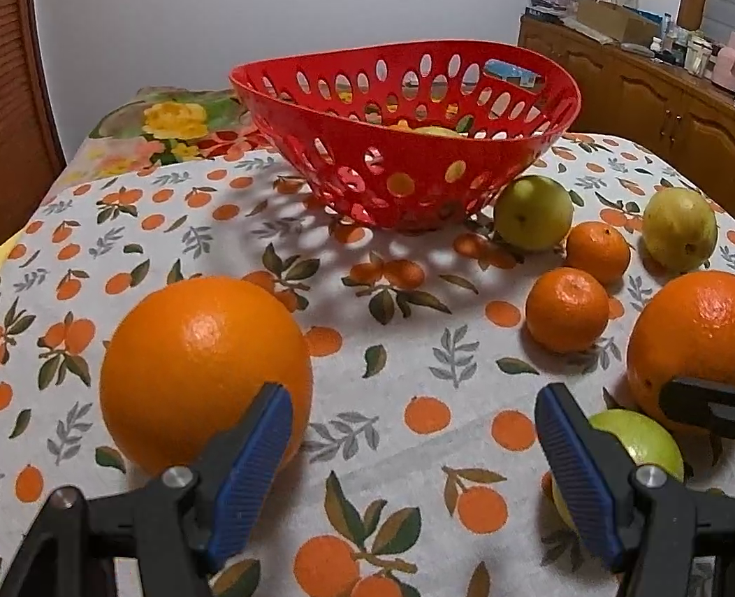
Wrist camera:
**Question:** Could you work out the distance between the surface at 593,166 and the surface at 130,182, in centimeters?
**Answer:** 45.5 cm

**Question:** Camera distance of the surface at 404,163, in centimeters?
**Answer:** 20.3 cm

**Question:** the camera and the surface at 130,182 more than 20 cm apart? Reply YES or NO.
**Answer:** YES

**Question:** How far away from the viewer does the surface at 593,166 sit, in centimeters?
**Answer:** 37.5 cm

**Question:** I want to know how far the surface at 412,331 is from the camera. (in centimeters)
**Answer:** 22.4 cm

